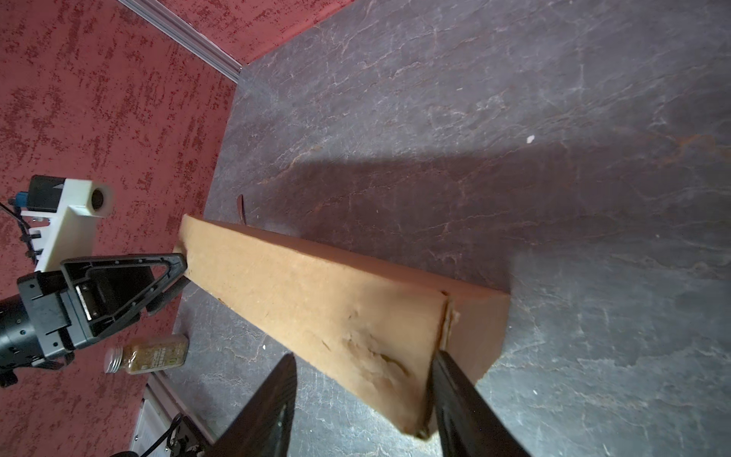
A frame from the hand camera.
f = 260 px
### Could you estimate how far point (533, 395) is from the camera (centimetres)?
I'd estimate 19.9 cm.

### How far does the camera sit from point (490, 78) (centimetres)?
It's roughly 27.3 cm from the lens.

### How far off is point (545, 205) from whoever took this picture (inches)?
Point (545, 205) sits about 8.7 in away.

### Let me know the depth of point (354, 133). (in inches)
Estimated at 14.9 in.

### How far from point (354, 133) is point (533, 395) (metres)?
roughly 0.339 m

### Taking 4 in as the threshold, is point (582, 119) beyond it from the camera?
Yes.

